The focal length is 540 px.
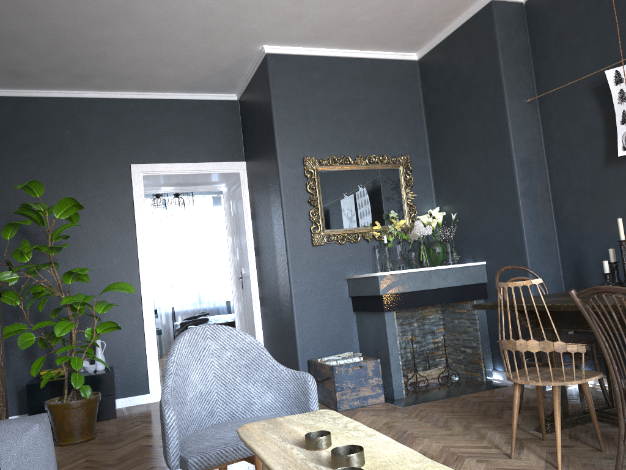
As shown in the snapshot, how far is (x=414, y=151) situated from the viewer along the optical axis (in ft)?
16.6

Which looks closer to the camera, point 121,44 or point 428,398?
point 428,398

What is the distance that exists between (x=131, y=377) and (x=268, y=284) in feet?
5.07

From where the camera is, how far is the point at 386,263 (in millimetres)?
4615

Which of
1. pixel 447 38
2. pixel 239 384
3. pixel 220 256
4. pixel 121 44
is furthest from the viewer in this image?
pixel 220 256

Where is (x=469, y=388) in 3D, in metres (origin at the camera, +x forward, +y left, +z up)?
(4.20, -1.21, -1.12)

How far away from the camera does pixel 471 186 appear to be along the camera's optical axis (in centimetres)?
456

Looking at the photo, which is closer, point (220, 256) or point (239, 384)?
point (239, 384)

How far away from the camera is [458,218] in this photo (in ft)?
15.6

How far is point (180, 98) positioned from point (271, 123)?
1.36 m

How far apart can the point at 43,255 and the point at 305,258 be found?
2.42 m

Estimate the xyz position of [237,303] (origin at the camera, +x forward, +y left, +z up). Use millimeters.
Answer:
(6407, 892, -711)

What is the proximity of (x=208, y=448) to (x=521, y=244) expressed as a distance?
2978mm

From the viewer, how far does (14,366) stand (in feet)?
15.6

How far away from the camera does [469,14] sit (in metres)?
4.38

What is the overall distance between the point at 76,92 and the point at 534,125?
4115mm

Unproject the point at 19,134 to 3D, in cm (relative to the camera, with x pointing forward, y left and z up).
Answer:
(498, 270, 100)

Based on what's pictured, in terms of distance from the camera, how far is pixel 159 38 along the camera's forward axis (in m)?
4.31

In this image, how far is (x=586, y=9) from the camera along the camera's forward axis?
3716 millimetres

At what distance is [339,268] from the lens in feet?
15.3

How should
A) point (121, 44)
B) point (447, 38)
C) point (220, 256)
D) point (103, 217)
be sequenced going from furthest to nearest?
1. point (220, 256)
2. point (103, 217)
3. point (447, 38)
4. point (121, 44)

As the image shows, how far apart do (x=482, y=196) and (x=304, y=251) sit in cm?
153

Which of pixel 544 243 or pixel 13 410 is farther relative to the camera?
pixel 13 410
